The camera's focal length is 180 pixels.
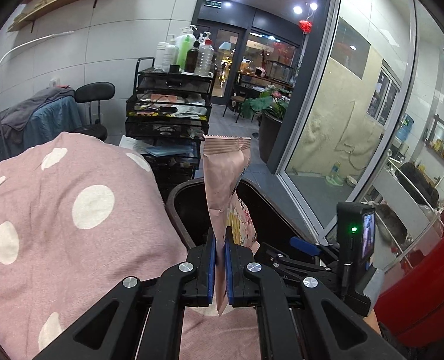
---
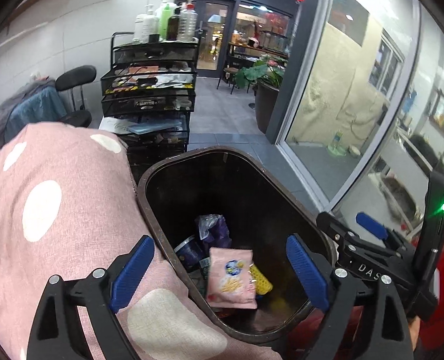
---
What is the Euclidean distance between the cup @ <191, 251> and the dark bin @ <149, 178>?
Around 23.8 cm
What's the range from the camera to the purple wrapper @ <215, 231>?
Around 41.5 cm
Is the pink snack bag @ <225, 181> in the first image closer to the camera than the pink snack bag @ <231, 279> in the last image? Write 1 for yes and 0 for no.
1
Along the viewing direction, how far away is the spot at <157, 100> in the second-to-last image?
Around 62.0 cm
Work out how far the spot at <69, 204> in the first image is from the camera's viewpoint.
Around 18.3 cm
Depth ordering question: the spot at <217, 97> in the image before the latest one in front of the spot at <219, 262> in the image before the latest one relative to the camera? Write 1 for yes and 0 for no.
0
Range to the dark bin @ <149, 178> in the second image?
Around 25.9 cm
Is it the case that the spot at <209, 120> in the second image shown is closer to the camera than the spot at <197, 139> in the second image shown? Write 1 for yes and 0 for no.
0
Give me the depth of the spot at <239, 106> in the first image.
Around 361.0 cm
